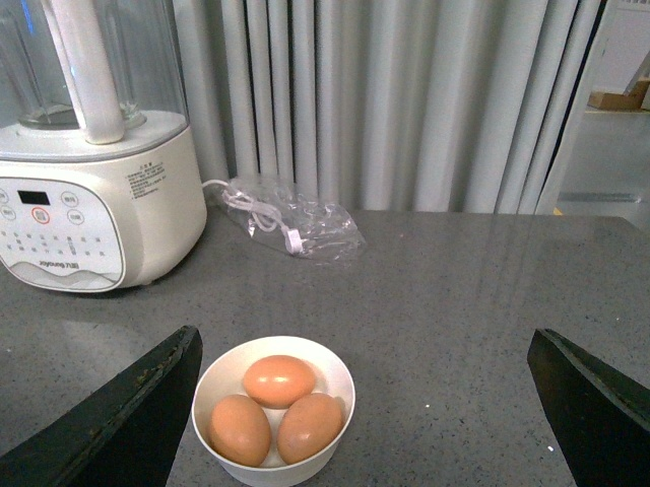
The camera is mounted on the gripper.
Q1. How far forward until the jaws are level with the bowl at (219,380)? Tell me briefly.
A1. 0.147 meters along the approach axis.

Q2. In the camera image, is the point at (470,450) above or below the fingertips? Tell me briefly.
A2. The point at (470,450) appears below the fingertips in the camera image.

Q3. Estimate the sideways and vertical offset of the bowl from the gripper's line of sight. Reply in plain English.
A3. 0.092 meters to the left and 0.181 meters down in the gripper's own frame.

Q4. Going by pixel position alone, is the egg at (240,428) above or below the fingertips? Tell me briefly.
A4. In the photo, the egg at (240,428) is below the fingertips.

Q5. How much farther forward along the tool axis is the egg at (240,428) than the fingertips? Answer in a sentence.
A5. It's 0.102 meters.

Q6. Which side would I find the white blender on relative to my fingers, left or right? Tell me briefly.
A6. The white blender? left.

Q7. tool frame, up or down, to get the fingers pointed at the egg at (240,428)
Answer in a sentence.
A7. In the tool frame, the vertical direction toward the egg at (240,428) is down.

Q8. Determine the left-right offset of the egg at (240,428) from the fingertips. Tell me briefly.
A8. 0.067 meters to the left, approximately.

